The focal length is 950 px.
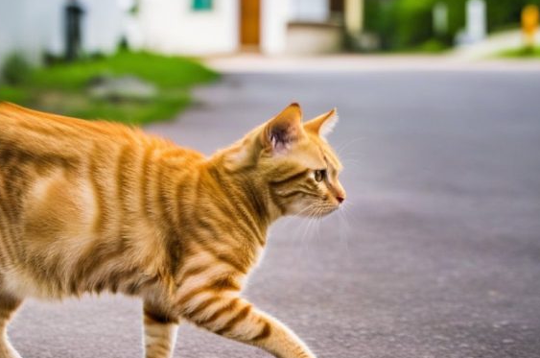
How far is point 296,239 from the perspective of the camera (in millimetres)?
6705

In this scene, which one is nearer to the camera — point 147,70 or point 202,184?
point 202,184

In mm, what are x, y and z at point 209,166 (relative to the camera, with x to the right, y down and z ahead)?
(-226, -46, 3559)

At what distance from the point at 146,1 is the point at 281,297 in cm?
2782

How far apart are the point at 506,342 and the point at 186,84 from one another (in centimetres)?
1166

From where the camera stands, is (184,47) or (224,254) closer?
(224,254)

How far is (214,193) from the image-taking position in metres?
3.42

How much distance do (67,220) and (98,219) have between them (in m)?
0.11

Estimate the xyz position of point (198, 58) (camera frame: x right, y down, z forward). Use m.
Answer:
(-1.88, -3.15, 24.91)

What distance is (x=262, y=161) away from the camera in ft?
11.4

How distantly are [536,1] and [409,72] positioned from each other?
12816 millimetres

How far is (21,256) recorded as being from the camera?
324 cm

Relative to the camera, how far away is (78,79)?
46.6ft

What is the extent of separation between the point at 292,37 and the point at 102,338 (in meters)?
27.5

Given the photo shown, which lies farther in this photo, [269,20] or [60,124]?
[269,20]

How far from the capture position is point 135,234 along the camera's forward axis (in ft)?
10.8

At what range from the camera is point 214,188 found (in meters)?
3.44

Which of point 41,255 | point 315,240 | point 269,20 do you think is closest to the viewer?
point 41,255

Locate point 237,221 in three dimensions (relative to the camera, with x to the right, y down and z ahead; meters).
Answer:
(-0.12, 0.15, 3.39)

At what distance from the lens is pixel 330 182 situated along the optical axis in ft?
11.7

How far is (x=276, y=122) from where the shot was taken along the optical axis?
3.38 m

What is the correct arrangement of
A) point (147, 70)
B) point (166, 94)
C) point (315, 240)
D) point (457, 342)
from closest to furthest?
point (457, 342) < point (315, 240) < point (166, 94) < point (147, 70)

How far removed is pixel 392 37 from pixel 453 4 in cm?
443
